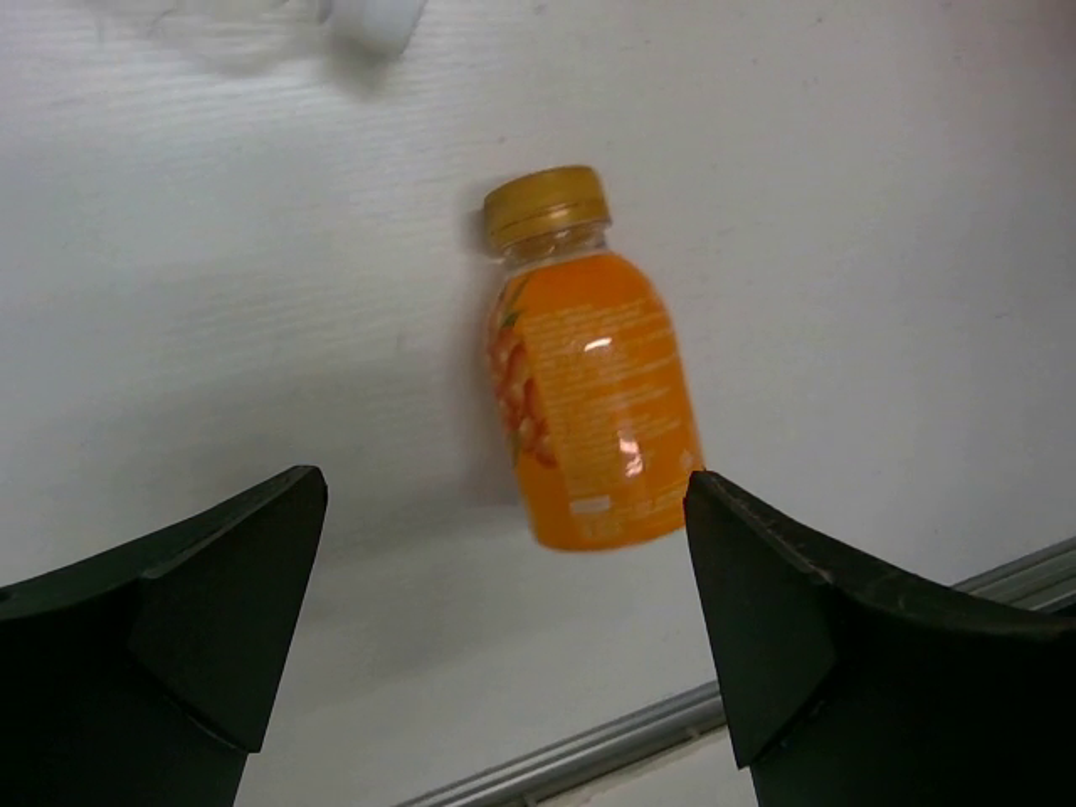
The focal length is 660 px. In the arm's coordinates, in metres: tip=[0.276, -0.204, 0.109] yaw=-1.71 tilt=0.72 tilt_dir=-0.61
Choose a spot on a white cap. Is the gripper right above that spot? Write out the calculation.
White cap: pixel (375, 26)
Spot straight below the gripper: (411, 391)
Gap right in the image ≈ -0.013 m
Gap up in the image ≈ 0.107 m
Image right, in the arm's axes = (cos(yaw), sin(yaw)) = (cos(-1.71), sin(-1.71)) = (-0.139, -0.990)
Image up, in the arm's axes = (-sin(yaw), cos(yaw)) = (0.990, -0.139)
Move = gap right * image right + gap up * image up = -0.013 * (-0.139, -0.990) + 0.107 * (0.990, -0.139) = (0.108, -0.002) m
Goal = tip + move = (0.276, -0.204) + (0.108, -0.002) = (0.384, -0.206) m
Distance to move = sqrt(0.108^2 + (-0.002)^2) = 0.108 m
Lined up (within 0.02 m)? 0.108 >= 0.02, so no
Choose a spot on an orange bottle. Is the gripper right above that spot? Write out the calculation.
Orange bottle: pixel (584, 360)
Spot straight below the gripper: (411, 391)
Gap right in the image ≈ 0.039 m
Gap up in the image ≈ 0.020 m
Image right, in the arm's axes = (cos(yaw), sin(yaw)) = (cos(-1.71), sin(-1.71)) = (-0.139, -0.990)
Image up, in the arm's axes = (-sin(yaw), cos(yaw)) = (0.990, -0.139)
Move = gap right * image right + gap up * image up = 0.039 * (-0.139, -0.990) + 0.020 * (0.990, -0.139) = (0.014, -0.041) m
Goal = tip + move = (0.276, -0.204) + (0.014, -0.041) = (0.290, -0.245) m
Distance to move = sqrt(0.014^2 + (-0.041)^2) = 0.043 m
Lined up (within 0.02 m)? 0.043 >= 0.02, so no
